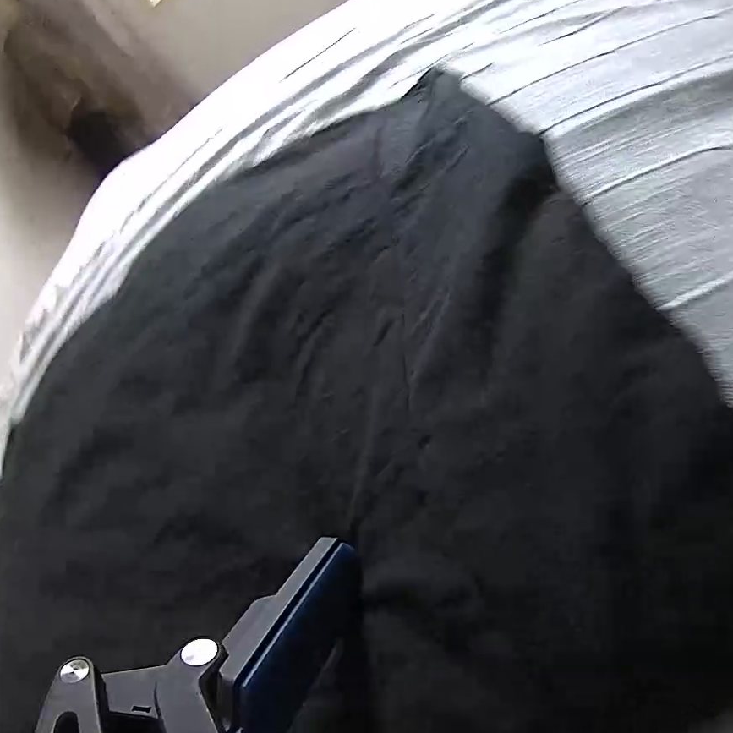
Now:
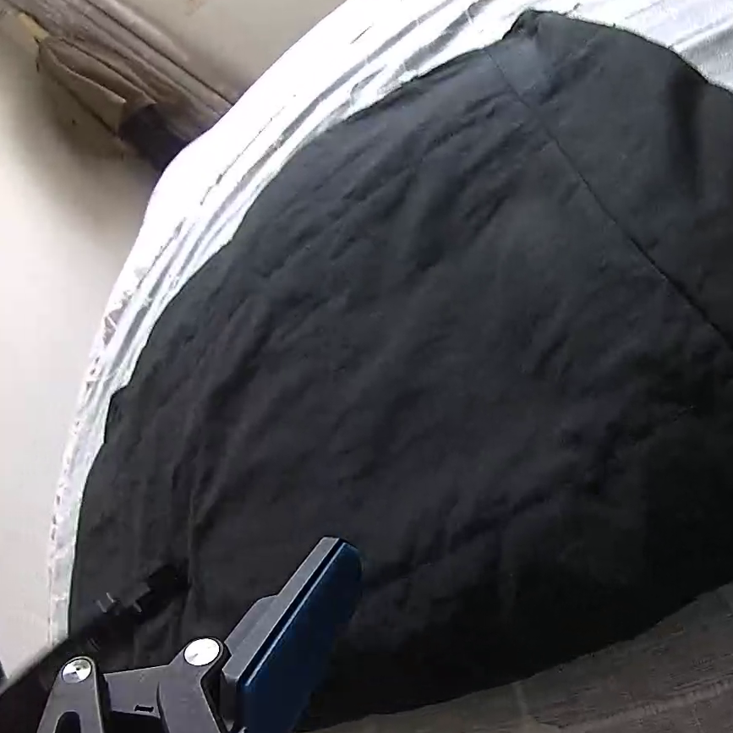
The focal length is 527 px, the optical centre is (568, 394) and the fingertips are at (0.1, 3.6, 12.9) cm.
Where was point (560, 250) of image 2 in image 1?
[355, 412]
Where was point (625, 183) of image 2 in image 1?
[430, 330]
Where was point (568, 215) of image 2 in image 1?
[375, 362]
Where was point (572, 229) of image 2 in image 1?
[372, 385]
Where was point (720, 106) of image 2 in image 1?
[554, 232]
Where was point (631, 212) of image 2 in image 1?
[425, 374]
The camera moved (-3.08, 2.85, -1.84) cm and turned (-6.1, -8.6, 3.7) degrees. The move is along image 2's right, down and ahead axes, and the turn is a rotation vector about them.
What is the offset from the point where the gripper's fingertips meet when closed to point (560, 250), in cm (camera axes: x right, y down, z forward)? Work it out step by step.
Match in image 1: (355, 412)
Lens distortion: too large to triangulate
Depth by eye ≈ 14.2 cm
Right of the camera = (x - centre x) * depth / focal length = (560 - 568) * 14.2 / 527 = -0.2 cm
Down from the camera = (y - centre y) * depth / focal length = (250 - 394) * 14.2 / 527 = -3.9 cm
Offset = (right, down, depth) - fingertips = (-0.2, -3.9, 14.2) - (0.1, 3.6, 12.9) = (-0.3, -7.5, 1.3) cm
Is that point where the fingertips would close? no
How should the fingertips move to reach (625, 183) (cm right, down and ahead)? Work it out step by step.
Match in image 1: (430, 330)
Lens distortion: small
Without the rotation = (430, 330) rotated by (6.1, 8.6, -3.7) degrees = (505, 281)
Disparity in x = 505 - 625 = -120 px
Pixels from centre = 505 - 568 = -63 px
Depth = (focal length * move right - pixels from centre * move ahead) / disparity = (527 * (-3.08) - (-63) * (-1.84)) / (-120) = (-1623.16 - 115.92) / (-120) = -1739.08 / (-120) = 14.5 cm
Right of the camera ≈ 1.7 cm
Down from the camera ≈ -6.2 cm
Offset = (right, down, depth) - fingertips = (1.7, -6.2, 14.5) - (0.1, 3.6, 12.9) = (1.6, -9.8, 1.6) cm
Is that point where the fingertips would close? no
